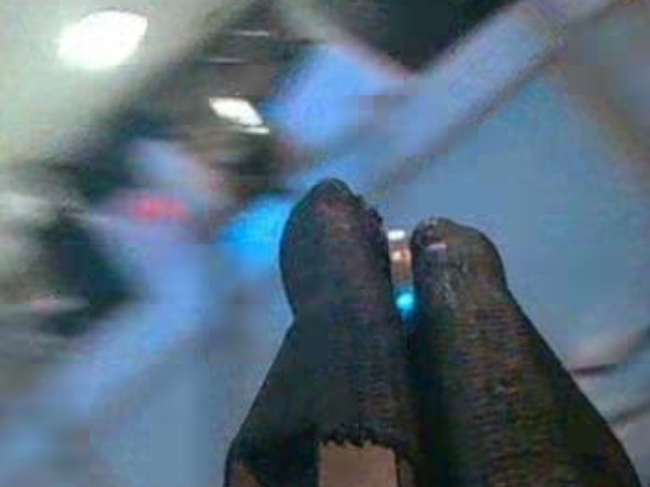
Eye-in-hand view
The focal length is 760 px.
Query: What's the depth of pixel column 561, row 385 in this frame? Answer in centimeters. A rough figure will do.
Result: approx. 7 centimeters
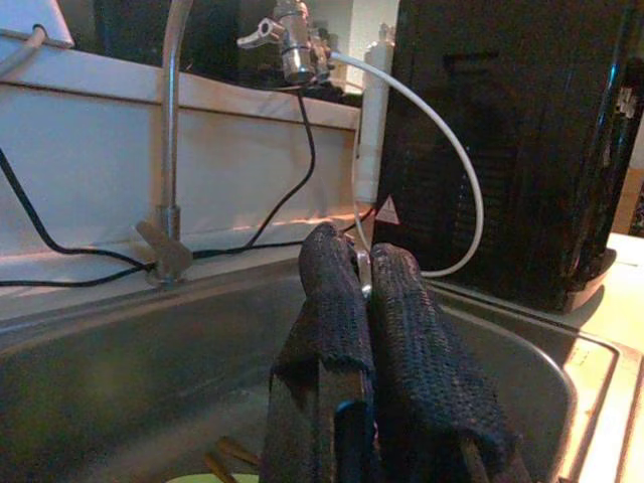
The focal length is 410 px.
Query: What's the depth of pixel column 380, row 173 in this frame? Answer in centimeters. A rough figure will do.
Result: approx. 59 centimeters
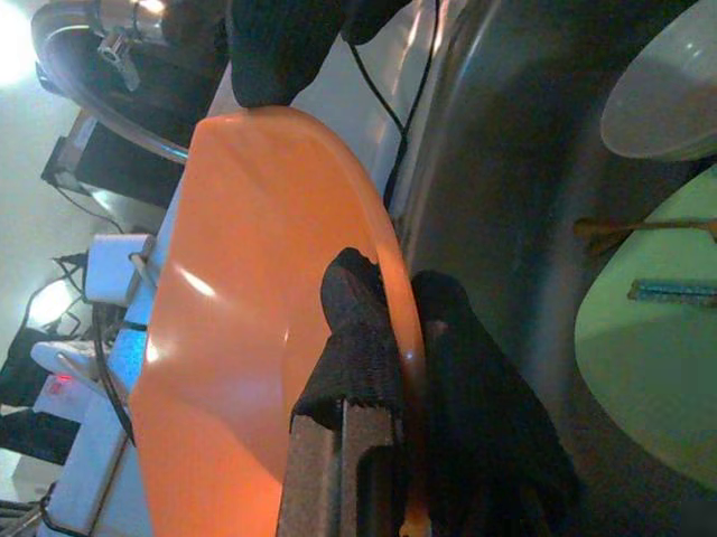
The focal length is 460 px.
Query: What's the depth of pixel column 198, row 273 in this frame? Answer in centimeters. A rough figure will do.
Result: approx. 22 centimeters
